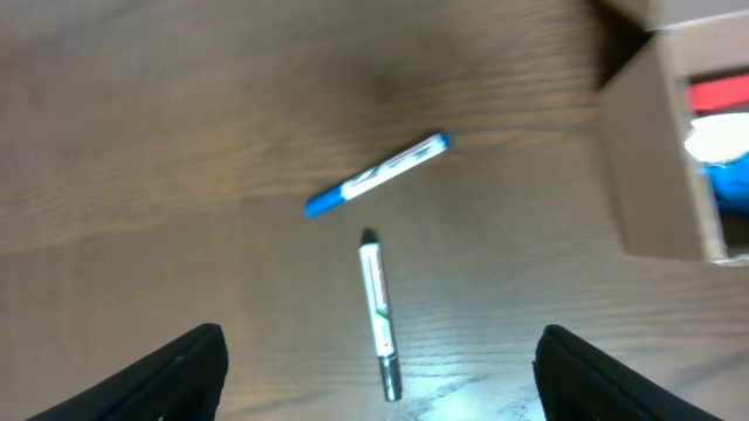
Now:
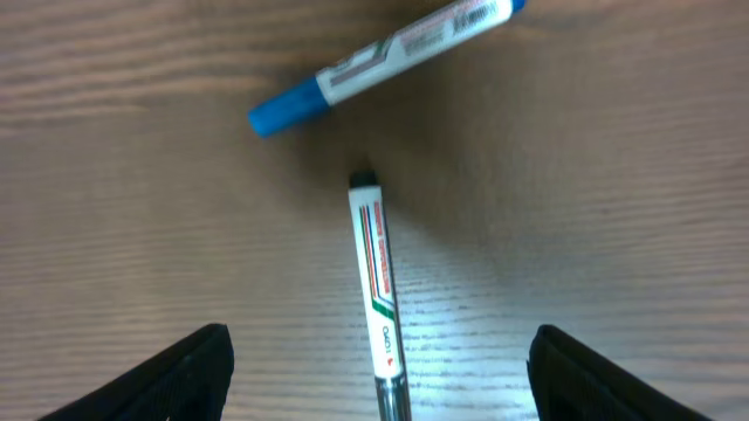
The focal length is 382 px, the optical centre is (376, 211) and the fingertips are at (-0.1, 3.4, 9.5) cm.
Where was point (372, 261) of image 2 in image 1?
[375, 286]
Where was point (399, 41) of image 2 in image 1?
[385, 165]
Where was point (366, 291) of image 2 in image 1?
[372, 304]
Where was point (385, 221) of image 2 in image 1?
[383, 262]
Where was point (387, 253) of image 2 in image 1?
[384, 280]
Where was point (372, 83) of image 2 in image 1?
[370, 187]
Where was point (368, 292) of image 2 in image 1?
[373, 305]
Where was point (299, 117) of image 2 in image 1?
[329, 207]
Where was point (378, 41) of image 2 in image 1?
[377, 165]
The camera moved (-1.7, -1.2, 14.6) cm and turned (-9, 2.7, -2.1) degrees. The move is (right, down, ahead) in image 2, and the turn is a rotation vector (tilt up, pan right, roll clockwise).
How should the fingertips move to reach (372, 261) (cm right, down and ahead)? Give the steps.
In image 1: (375, 286)
Lens distortion: small
Without the rotation = (375, 286) rotated by (9, -2.7, 2.1) degrees = (356, 225)
Shift in y = 225 - 261 = -36 px
Pixels from centre = 225 - 211 = 14 px
Depth = (focal length * move down - pixels from centre * move ahead) / shift = (382 * (-1.2) - 14 * 14.6) / (-36) = (-458.4 - 204.4) / (-36) = -662.8 / (-36) = 18.4 cm
Right of the camera = (x - centre x) * depth / focal length = (372 - 376) * 18.4 / 382 = -0.2 cm
Down from the camera = (y - centre y) * depth / focal length = (261 - 211) * 18.4 / 382 = 2.4 cm
From the fingertips = (right, down, depth) - fingertips = (-0.2, 2.4, 18.4) - (-0.1, 3.4, 9.5) = (-0.1, -1.0, 8.9) cm
Would closing now pinch that exact spot? no
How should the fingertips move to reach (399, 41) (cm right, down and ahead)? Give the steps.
In image 1: (385, 165)
Lens distortion: small
Without the rotation = (385, 165) rotated by (9, -2.7, 2.1) degrees = (370, 102)
Shift in y = 102 - 41 = 61 px
Pixels from centre = 102 - 211 = -109 px
Depth = (focal length * move down - pixels from centre * move ahead) / shift = (382 * (-1.2) - (-109) * 14.6) / 61 = (-458.4 - (-1591.4)) / 61 = 1133 / 61 = 18.6 cm
Right of the camera = (x - centre x) * depth / focal length = (399 - 376) * 18.6 / 382 = 1.1 cm
Down from the camera = (y - centre y) * depth / focal length = (41 - 211) * 18.6 / 382 = -8.3 cm
From the fingertips = (right, down, depth) - fingertips = (1.1, -8.3, 18.6) - (-0.1, 3.4, 9.5) = (1.2, -11.7, 9.1) cm
Would closing now pinch that exact spot? no
